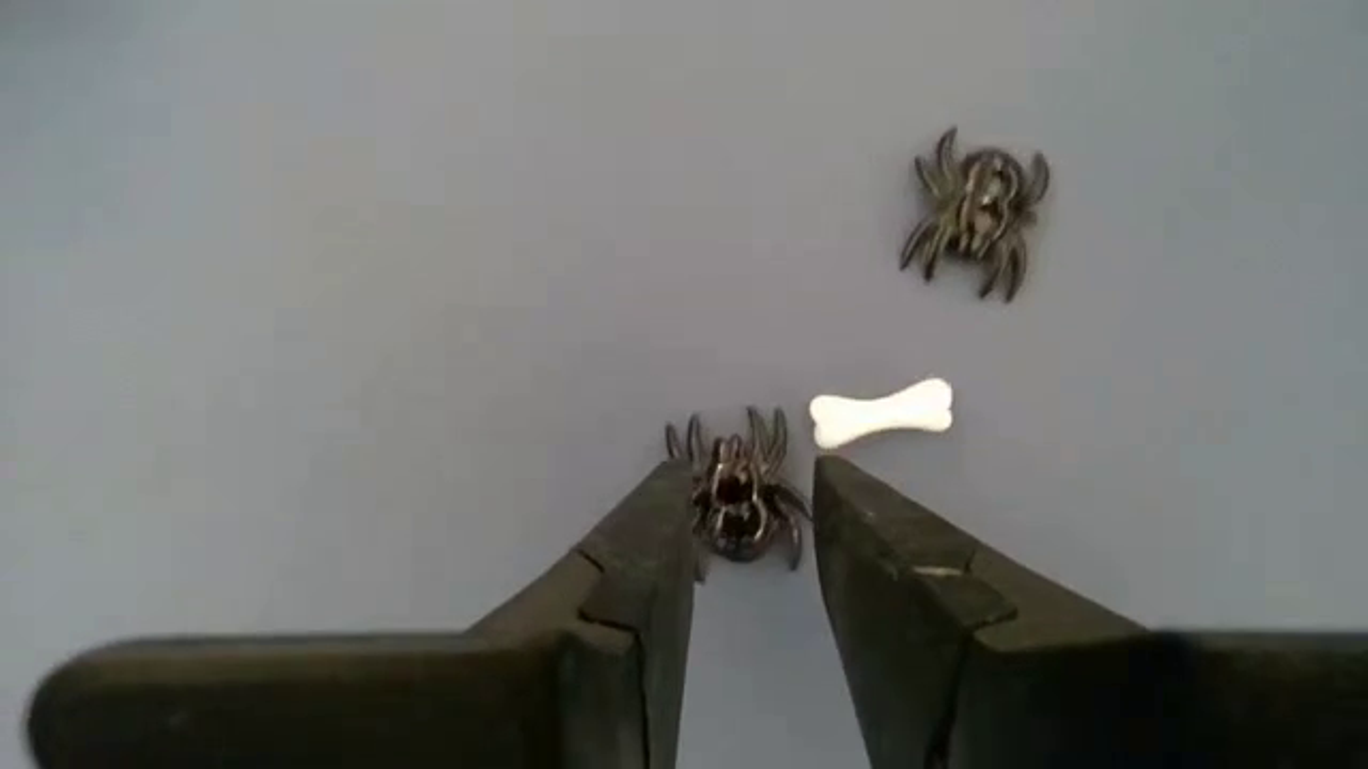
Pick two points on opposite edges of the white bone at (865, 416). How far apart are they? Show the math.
Physical size ≈ 2.6 cm
Edge pixels: (813, 424), (952, 403)
Size in pixels = √((952 − 813)² + (424 − 403)²) = 141 px
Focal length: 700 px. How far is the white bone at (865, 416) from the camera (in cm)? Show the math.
Distance from the camera = focal length × physical size ÷ size in pixels = 700 × 2.6 ÷ 141 = 12.9 cm
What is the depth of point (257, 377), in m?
0.134
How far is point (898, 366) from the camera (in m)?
0.129
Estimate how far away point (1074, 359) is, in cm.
12.7
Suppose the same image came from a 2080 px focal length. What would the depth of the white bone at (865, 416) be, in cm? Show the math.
Distance from the camera = focal length × physical size ÷ size in pixels = 2080 × 2.6 ÷ 141 = 38.4 cm
